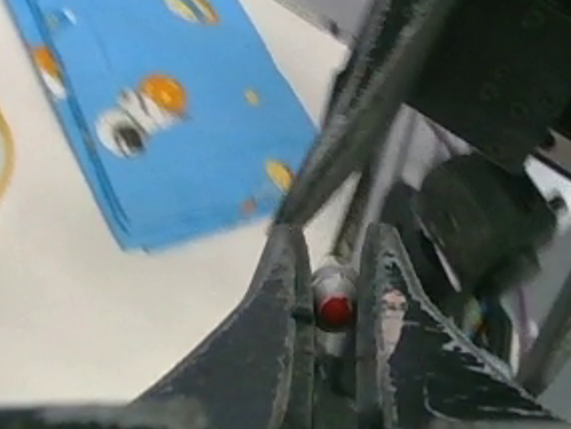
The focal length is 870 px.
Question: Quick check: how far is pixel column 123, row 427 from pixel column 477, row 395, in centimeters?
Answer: approx. 5.0 cm

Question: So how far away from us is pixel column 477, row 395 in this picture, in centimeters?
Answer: approx. 7.8 cm

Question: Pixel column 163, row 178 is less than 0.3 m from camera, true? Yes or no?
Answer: no

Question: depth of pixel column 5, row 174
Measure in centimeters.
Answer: approx. 50.3 cm

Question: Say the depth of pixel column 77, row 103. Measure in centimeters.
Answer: approx. 58.3 cm

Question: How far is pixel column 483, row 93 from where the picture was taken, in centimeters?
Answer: approx. 23.9 cm

